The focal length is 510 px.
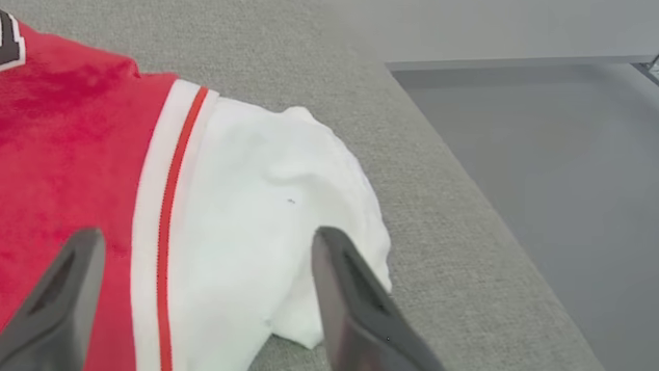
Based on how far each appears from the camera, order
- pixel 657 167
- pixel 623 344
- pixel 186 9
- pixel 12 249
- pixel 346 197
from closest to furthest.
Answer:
1. pixel 12 249
2. pixel 346 197
3. pixel 186 9
4. pixel 623 344
5. pixel 657 167

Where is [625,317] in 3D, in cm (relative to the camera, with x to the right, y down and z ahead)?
(37.3, 17.0, 78.6)

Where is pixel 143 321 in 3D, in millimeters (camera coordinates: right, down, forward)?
(-61, 46, 166)

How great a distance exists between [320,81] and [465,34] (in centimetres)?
69.5

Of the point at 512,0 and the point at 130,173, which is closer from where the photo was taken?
the point at 130,173

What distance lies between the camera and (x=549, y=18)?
0.99 meters

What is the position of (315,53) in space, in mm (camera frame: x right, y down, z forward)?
(-9, -86, 339)

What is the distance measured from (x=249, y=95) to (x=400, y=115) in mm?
93

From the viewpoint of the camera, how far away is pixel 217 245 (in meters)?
0.19

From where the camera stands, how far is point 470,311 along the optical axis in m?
0.24

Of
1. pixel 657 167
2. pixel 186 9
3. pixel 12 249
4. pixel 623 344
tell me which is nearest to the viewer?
pixel 12 249

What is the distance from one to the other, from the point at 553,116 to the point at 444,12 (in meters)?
0.32

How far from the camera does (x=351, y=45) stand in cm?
37.0

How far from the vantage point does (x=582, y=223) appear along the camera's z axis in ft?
2.90

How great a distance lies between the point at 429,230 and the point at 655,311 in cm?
67.4

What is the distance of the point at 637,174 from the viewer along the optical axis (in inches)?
39.40

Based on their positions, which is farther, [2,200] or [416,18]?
[416,18]

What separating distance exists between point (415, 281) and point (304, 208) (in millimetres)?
61

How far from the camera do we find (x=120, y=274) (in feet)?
0.56

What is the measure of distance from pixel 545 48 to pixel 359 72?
2.692 ft

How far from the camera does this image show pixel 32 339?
2.83 inches

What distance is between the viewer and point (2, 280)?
153mm

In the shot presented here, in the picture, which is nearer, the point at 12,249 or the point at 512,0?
the point at 12,249
